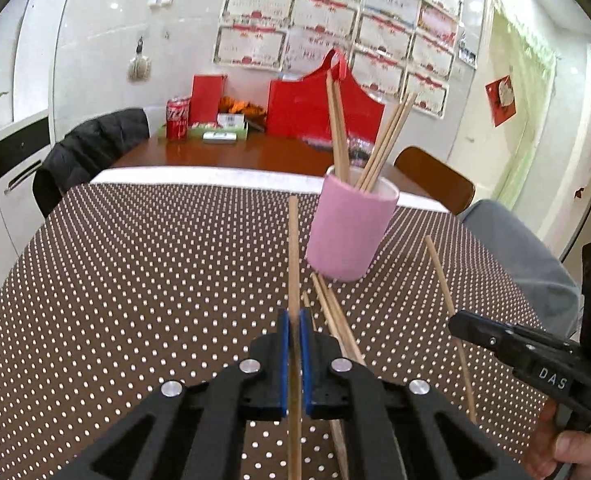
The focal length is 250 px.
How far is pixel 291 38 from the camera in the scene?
75.5 cm

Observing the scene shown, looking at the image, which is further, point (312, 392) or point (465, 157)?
point (465, 157)

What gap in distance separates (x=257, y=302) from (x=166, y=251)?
12.5cm

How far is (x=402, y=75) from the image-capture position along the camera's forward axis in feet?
2.885

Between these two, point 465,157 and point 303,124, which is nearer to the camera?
point 303,124

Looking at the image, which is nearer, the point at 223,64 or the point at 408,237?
the point at 408,237

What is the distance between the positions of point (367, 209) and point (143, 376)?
0.247m

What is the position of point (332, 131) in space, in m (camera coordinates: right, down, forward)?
(0.043, -0.127, 0.270)

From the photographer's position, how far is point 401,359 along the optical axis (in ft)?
0.658

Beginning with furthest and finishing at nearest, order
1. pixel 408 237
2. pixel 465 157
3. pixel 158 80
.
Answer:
pixel 465 157
pixel 158 80
pixel 408 237

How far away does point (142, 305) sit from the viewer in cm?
19.6

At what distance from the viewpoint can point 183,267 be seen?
0.247 m

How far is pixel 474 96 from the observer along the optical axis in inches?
37.13

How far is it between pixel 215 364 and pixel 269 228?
0.675 ft

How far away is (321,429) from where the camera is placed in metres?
0.146

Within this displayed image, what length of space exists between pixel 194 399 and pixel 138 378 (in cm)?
12.7

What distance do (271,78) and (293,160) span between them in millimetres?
507

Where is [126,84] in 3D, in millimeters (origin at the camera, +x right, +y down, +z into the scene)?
(-702, -673, 726)

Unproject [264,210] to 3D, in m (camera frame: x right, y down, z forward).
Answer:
(-0.046, -0.045, 0.376)

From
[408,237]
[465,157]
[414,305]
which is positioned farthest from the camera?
[465,157]

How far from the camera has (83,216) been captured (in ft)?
0.911

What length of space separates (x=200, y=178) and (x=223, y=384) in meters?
0.429

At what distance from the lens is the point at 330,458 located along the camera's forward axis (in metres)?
0.126
